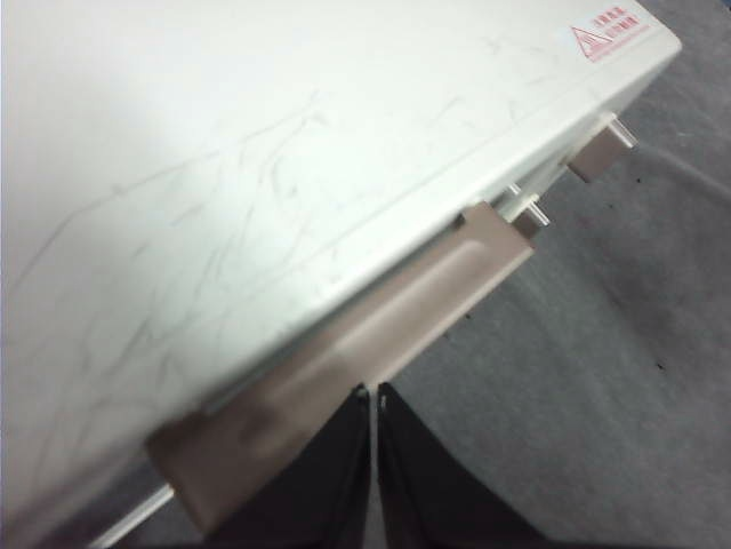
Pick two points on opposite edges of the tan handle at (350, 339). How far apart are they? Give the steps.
Physical size ≈ 13.2 cm
Edges: (175, 489), (497, 214)
Apparent size = √((497 - 175)² + (489 - 214)²) = 423 px
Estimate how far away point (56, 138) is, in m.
0.141
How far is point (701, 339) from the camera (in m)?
0.437
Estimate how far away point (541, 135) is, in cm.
19.0
